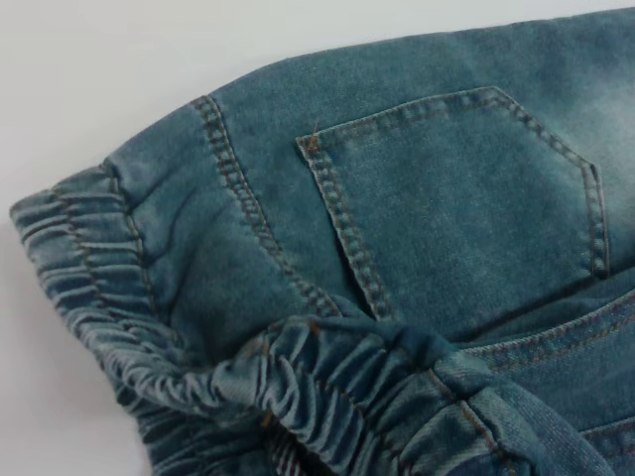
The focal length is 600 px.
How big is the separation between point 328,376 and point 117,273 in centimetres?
9.9

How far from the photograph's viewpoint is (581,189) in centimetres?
29.3

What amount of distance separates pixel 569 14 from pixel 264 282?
260mm

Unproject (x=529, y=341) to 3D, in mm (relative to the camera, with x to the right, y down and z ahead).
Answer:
(85, 39, 238)

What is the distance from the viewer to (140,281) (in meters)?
0.251

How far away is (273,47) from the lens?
32.4 cm

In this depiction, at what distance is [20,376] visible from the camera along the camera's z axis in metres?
0.239

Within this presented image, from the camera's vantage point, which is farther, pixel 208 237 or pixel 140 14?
pixel 140 14

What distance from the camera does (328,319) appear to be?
22.2cm

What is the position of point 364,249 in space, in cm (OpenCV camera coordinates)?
(2.4, 0.4, 26.8)

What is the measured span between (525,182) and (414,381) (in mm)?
130

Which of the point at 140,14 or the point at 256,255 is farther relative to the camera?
the point at 140,14

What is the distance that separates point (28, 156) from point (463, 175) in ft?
0.668

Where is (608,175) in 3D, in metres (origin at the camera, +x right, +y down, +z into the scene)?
(0.146, -0.032, 0.299)

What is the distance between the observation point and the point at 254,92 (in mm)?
290

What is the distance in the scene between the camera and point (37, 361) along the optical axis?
0.793 feet

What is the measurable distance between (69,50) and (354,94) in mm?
146

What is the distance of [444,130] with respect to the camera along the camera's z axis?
0.299 metres

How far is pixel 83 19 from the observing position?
321 mm

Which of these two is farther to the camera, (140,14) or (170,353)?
(140,14)

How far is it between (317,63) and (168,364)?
0.541ft
